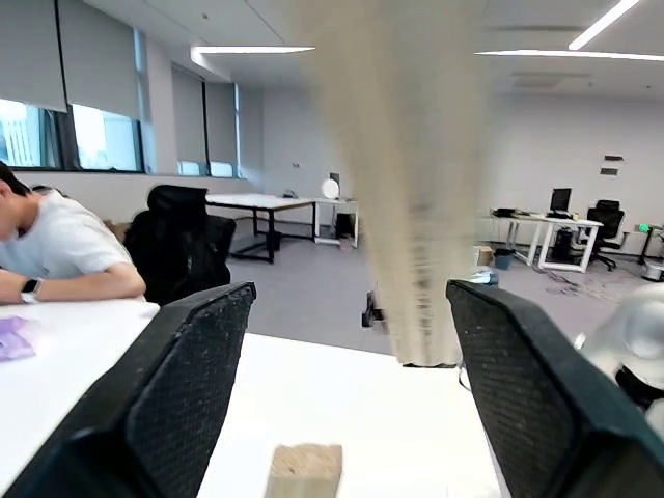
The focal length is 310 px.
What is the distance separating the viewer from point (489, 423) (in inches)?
2.96

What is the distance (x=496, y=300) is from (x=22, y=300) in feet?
3.343

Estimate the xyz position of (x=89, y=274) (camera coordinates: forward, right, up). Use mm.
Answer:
(800, -638, -15)

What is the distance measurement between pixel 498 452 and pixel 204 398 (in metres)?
0.067

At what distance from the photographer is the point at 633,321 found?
253mm

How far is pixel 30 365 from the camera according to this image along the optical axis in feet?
1.723

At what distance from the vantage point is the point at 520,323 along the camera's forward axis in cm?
6.4

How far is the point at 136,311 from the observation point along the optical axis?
76.2 cm

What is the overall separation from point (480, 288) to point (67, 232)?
3.409 ft

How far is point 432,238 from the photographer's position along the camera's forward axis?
117 millimetres

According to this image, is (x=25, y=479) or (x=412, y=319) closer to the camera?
(x=25, y=479)

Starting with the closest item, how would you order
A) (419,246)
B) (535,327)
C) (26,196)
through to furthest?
(535,327)
(419,246)
(26,196)

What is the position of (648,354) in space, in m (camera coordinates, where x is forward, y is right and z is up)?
(0.242, 0.240, -0.067)

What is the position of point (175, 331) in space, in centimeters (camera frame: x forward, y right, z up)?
(6.2, -3.2, -1.2)

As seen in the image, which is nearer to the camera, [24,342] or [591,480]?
[591,480]

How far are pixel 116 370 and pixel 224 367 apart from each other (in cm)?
3.0

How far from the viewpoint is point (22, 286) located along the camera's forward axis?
2.356 ft

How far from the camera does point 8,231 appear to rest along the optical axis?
30.35 inches

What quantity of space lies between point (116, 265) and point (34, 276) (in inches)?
8.80

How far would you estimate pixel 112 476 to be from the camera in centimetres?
4.7

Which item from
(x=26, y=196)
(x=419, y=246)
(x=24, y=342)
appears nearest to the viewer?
(x=419, y=246)

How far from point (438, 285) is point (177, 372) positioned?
100 mm

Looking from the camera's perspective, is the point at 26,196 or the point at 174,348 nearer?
the point at 174,348
